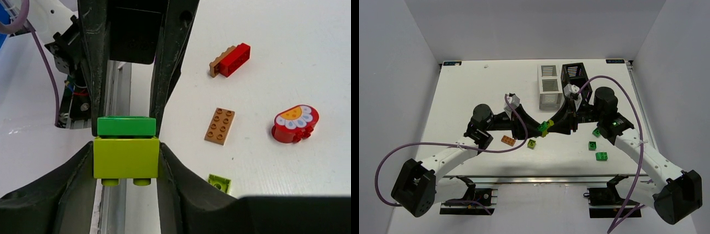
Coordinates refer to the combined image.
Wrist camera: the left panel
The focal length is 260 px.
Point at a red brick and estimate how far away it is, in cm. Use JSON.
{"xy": [235, 57], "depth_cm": 47.8}
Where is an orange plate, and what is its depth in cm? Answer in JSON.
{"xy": [220, 126], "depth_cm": 43.6}
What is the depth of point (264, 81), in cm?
46.9
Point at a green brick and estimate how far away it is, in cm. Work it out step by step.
Position in the image: (126, 126)
Endpoints: (97, 126), (155, 126)
Span in pixels = 155 - 97 = 58 px
Physical span ≈ 3.1 cm
Distance from the camera = focal length · physical span / span in pixels = 260 · 3.1 / 58 = 13.9 cm
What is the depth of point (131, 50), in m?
0.211
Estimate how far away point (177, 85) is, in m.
0.520
